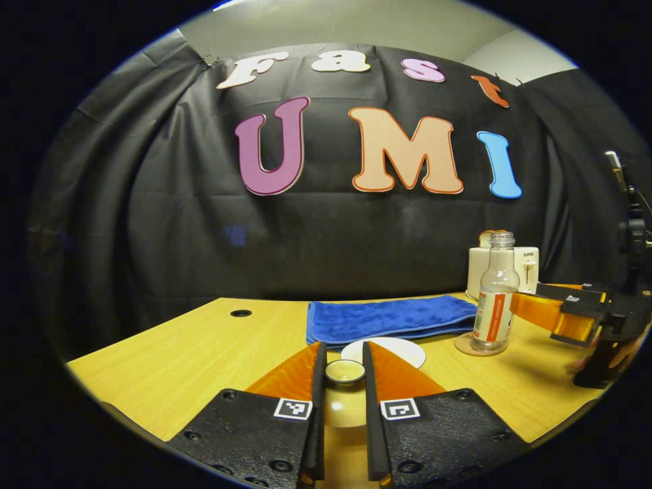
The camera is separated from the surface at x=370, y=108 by 0.55 m.
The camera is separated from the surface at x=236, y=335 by 0.35 m.
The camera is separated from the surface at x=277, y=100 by 0.58 m.
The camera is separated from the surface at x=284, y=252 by 0.59 m.
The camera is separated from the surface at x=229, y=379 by 0.20 m.
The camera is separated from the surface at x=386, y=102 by 0.57 m.
